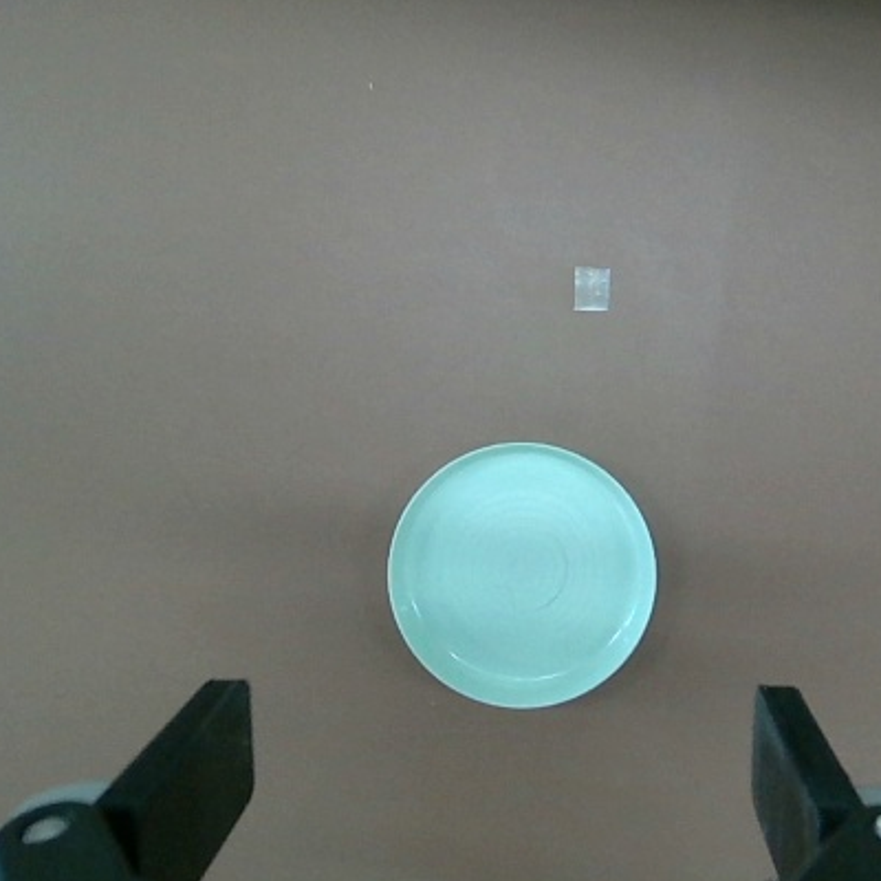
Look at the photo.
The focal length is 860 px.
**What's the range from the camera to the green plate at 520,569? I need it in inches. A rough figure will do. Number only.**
24

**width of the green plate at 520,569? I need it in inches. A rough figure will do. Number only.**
7

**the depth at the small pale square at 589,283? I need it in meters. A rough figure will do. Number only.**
0.60

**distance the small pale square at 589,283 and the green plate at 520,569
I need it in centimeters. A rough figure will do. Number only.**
21

